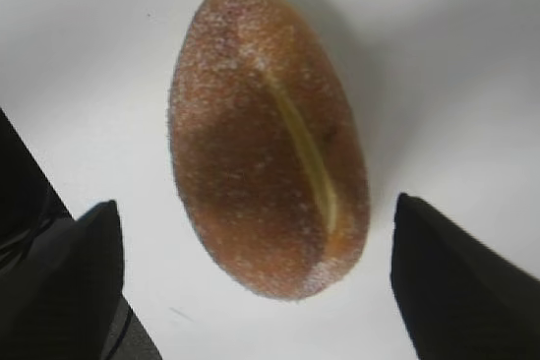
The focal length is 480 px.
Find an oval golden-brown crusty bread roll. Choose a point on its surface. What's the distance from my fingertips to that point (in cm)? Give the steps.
Where the fingertips would meet: at (256, 232), depth ≈ 12.1 cm
Oval golden-brown crusty bread roll: at (270, 173), depth ≈ 13.8 cm
Ahead = object depth - fingertip depth = 13.8 - 12.1 = 1.7 cm
Right of the fingertips ≈ 0.4 cm
Down from the fingertips ≈ -1.3 cm
Distance = sqrt(ahead^2 + right^2 + down^2) = sqrt(1.7^2 + 0.4^2 + (-1.3)^2) = 2.2 cm
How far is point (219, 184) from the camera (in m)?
0.14
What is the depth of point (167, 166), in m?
0.22
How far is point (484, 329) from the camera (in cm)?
7.8
